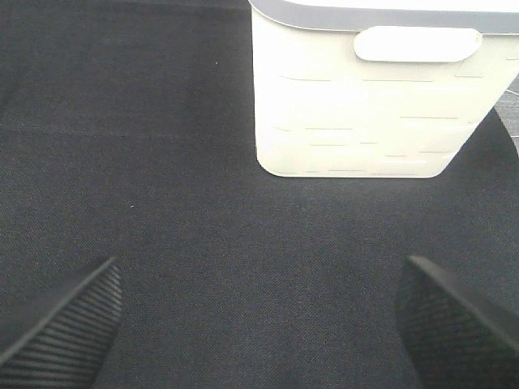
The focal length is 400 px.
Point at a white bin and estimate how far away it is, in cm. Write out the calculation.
Pixel: (362, 97)
Edge pixels: (255, 88), (505, 88)
Span in the image = 505 - 255 = 250 px
Actual span ≈ 20.5 cm
Depth = focal length × actual span / span in the image = 400 × 20.5 / 250 = 32.8 cm
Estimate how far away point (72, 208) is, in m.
0.408
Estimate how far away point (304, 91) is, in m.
0.332
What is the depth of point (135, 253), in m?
0.382
